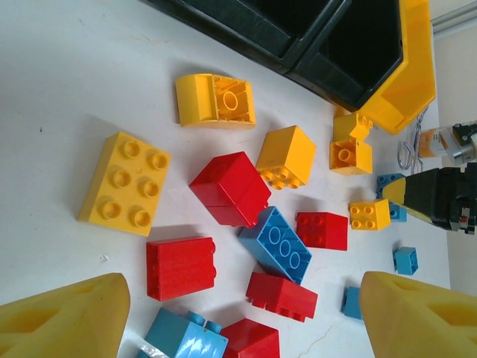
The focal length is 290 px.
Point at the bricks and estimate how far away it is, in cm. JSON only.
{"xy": [180, 265], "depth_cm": 17.0}
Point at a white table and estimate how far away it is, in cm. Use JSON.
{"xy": [68, 83], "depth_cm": 15.2}
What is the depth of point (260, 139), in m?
0.250
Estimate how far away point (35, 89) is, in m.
0.142
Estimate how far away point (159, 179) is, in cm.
16.2
